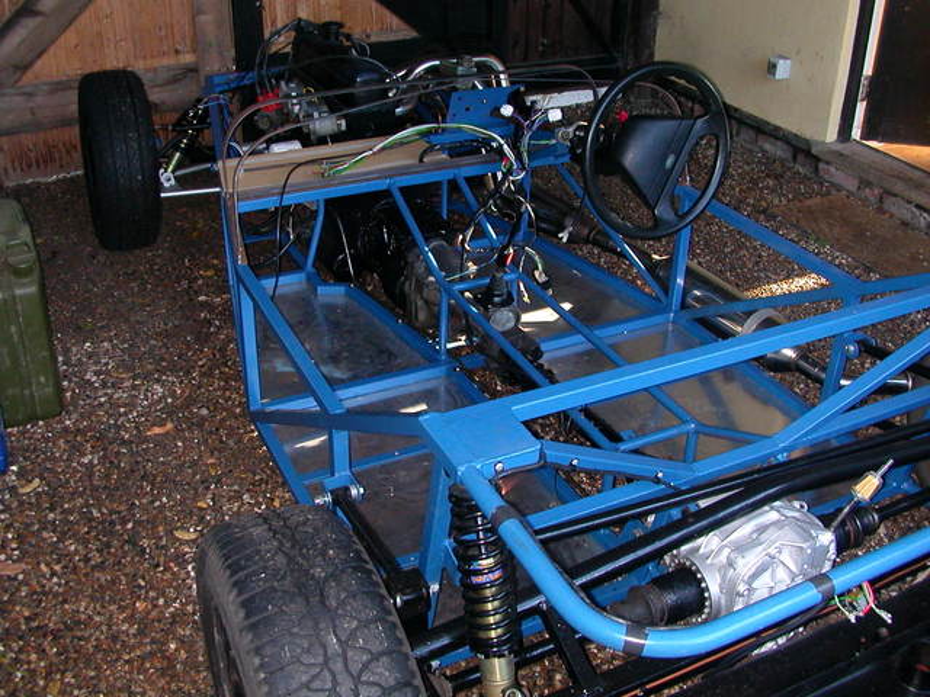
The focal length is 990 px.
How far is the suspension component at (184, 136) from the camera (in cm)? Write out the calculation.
Endpoints: (200, 98), (168, 173)
Physical span ≈ 28.0 cm
Apparent span = √((200 - 168)² + (173 - 98)²) = 82 px
Depth = focal length · physical span / apparent span = 990 · 28.0 / 82 = 338.0 cm
